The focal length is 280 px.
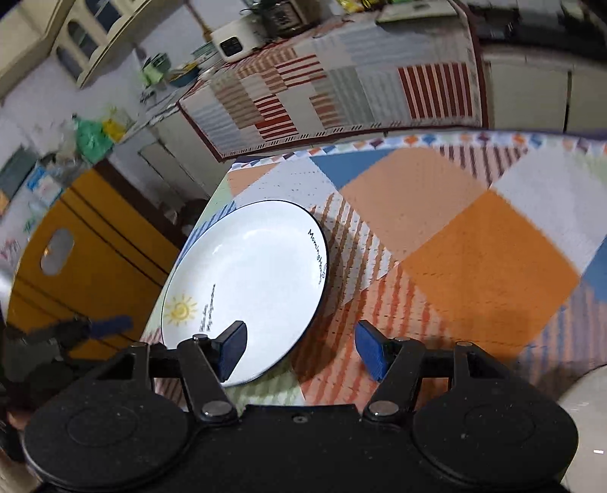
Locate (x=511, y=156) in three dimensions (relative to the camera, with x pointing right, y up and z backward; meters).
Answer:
(0.231, 0.117, -0.228)

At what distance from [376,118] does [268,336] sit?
1059 millimetres

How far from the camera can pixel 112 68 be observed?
148.1cm

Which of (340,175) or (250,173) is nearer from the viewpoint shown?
(340,175)

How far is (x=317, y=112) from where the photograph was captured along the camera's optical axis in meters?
1.079

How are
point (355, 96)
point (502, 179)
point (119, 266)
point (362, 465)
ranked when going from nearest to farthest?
point (362, 465) → point (502, 179) → point (119, 266) → point (355, 96)

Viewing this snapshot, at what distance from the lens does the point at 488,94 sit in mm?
715

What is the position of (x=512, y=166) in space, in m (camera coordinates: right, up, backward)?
(0.224, 0.102, -0.222)

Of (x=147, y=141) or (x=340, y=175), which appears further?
(x=147, y=141)

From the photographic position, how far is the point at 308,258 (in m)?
0.270

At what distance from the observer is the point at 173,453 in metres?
0.040

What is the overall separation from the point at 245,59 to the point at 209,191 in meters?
1.073

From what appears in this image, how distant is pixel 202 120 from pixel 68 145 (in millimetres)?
1232

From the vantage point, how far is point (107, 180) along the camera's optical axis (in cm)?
43.8

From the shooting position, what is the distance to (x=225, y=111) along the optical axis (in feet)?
3.989

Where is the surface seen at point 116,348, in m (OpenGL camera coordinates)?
(-0.379, -0.176, -0.483)

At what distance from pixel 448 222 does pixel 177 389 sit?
326 millimetres

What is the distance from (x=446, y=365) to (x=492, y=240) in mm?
178

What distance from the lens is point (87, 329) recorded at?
0.766ft

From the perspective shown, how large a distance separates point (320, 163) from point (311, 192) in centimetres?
5.5

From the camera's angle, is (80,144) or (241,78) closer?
(241,78)

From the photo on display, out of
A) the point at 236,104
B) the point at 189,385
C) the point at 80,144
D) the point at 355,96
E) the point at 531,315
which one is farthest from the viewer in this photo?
the point at 80,144

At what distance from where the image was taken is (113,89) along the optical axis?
5.294ft
